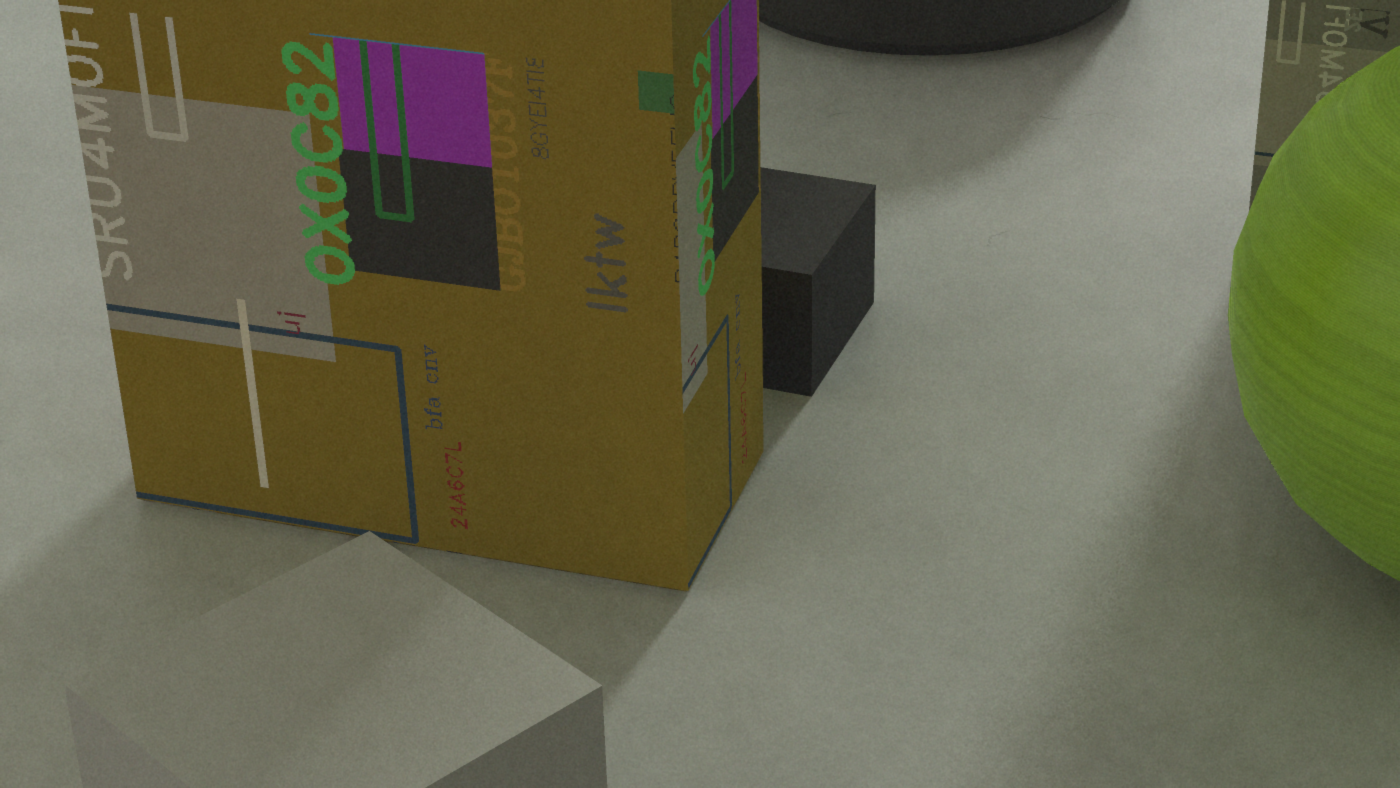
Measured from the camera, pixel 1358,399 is 339 millimetres away.
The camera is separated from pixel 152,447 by 396 millimetres.
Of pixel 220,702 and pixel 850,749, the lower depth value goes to pixel 220,702.
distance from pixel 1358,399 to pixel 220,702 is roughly 148 millimetres
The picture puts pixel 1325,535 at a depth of 388 millimetres.
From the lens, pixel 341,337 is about 374 millimetres away.
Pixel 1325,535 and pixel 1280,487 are 13 millimetres apart.
